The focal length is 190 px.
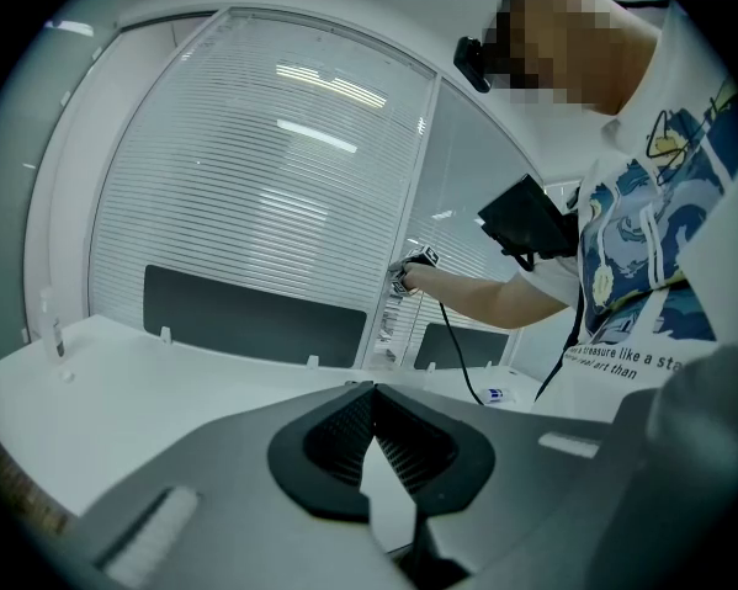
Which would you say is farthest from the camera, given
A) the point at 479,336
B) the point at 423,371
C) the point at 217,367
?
the point at 479,336

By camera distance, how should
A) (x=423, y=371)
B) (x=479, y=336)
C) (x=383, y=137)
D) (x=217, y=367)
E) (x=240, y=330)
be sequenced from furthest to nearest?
(x=479, y=336), (x=423, y=371), (x=383, y=137), (x=240, y=330), (x=217, y=367)

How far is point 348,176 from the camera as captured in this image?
1.949 ft

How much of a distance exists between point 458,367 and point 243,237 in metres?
1.136

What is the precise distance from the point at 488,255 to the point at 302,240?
944mm

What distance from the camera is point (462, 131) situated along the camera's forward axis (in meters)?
0.735

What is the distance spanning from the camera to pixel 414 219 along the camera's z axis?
725mm

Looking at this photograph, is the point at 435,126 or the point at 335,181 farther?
the point at 435,126

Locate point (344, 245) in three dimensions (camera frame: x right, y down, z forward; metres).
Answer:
(-0.087, -0.173, 0.634)

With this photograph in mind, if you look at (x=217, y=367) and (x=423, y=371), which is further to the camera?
(x=423, y=371)

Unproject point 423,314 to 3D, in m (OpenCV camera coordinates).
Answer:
(0.235, 0.086, 0.784)

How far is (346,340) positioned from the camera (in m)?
0.664

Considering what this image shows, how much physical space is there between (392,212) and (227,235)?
23.01 inches

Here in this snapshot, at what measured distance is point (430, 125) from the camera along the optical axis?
0.662 metres

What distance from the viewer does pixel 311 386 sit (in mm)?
530

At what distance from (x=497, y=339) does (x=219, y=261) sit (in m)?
1.439

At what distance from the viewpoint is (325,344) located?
63.8 centimetres

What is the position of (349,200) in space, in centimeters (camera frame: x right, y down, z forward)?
(-7.0, -33.6, 61.2)

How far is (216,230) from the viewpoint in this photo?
0.471 m

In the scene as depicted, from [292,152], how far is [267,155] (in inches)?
3.29

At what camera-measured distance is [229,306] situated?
50.3cm

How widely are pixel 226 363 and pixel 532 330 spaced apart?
1.772 m

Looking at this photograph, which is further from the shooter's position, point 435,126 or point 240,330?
point 435,126
